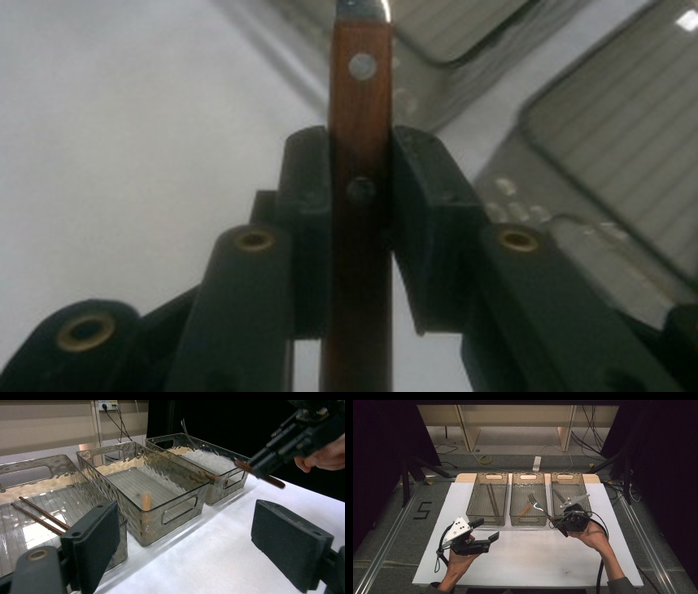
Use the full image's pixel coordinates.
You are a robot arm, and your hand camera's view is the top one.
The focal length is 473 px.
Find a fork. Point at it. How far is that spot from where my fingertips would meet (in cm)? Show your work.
Where the fingertips would meet: pixel (356, 158), depth ≈ 11.2 cm
Fork: pixel (360, 90), depth ≈ 8.6 cm
Ahead = object depth - fingertip depth = 8.6 - 11.2 = -2.6 cm
Right of the fingertips ≈ -0.1 cm
Down from the fingertips ≈ -1.4 cm
Straight-line distance = sqrt(ahead^2 + right^2 + down^2) = sqrt((-2.6)^2 + (-0.1)^2 + (-1.4)^2) = 3.0 cm
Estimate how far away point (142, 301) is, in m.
0.211
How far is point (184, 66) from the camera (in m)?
0.261
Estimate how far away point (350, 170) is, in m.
0.088
